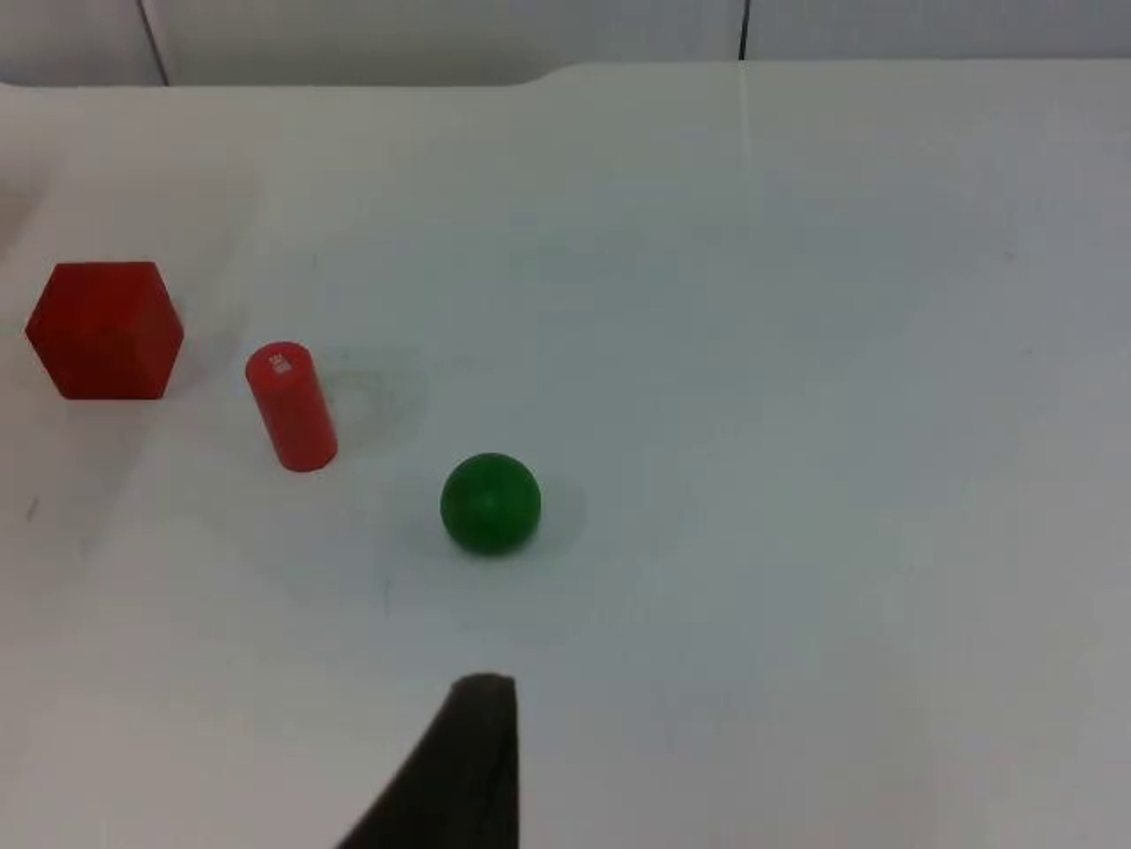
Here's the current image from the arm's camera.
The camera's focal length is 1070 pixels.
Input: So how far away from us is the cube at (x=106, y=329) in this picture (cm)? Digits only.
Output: 51
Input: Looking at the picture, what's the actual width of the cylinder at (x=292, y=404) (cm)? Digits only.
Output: 3
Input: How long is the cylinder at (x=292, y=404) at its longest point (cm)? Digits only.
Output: 7
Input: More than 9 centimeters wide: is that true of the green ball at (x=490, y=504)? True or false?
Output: false
